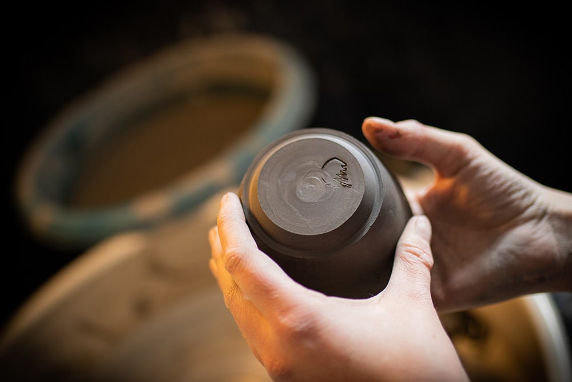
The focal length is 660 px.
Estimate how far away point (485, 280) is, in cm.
34.9
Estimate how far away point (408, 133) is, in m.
0.336
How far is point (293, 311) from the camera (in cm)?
27.5
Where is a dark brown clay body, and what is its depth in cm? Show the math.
Position in the image: (325, 212)
Edge pixels: (270, 145), (386, 282)
Size in the image = sqrt((386 - 270)^2 + (282 - 145)^2) = 180 px
Physical size: about 8.0 cm
Depth = focal length * physical size / size in the image = 660 * 8.0 / 180 = 29.3 cm
